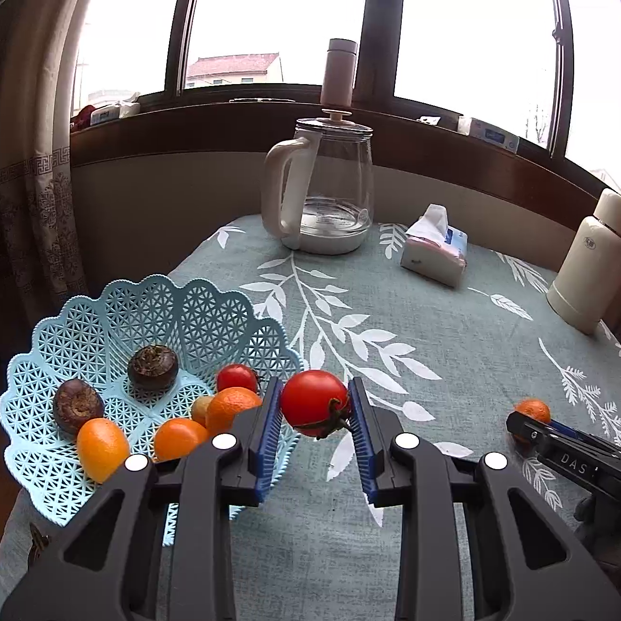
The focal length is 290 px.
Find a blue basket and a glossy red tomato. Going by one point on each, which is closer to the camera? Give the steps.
Blue basket: pixel (211, 328), depth ≈ 23.8 cm
Glossy red tomato: pixel (315, 400), depth ≈ 10.4 cm
Comparison: 10.4 < 23.8
Answer: glossy red tomato
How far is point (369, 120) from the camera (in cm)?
49.1
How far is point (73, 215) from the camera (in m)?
0.599
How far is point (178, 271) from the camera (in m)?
0.324
